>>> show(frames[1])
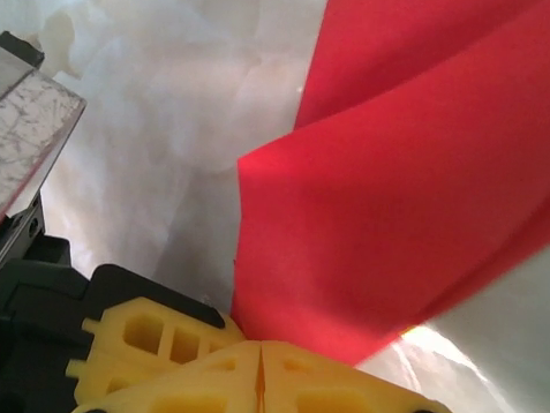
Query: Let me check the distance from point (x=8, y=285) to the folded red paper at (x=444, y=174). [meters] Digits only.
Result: 0.102
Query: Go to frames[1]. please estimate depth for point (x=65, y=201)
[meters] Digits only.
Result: 0.201
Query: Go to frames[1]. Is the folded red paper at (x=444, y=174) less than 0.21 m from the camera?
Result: Yes.
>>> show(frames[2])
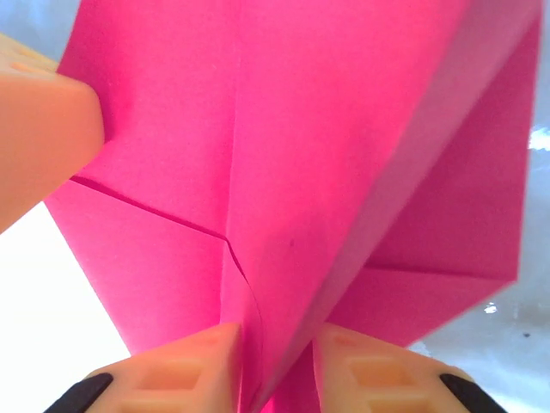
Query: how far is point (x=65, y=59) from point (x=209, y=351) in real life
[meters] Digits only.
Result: 0.100
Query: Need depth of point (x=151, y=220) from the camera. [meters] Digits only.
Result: 0.123
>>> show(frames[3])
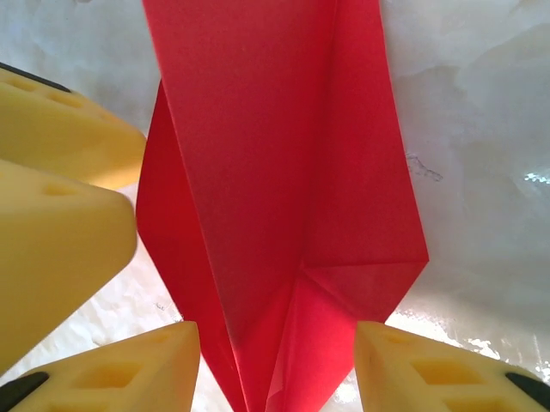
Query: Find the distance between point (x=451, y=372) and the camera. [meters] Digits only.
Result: 0.069
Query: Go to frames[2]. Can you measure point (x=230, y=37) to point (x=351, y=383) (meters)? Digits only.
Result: 0.093
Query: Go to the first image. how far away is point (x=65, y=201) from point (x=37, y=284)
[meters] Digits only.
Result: 0.100
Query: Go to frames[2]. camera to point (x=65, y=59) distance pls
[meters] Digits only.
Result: 0.106
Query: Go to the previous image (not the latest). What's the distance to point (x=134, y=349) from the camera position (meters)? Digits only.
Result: 0.136
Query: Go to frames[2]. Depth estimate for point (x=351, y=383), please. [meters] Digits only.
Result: 0.061
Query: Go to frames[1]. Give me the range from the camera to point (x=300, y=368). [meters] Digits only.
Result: 0.080
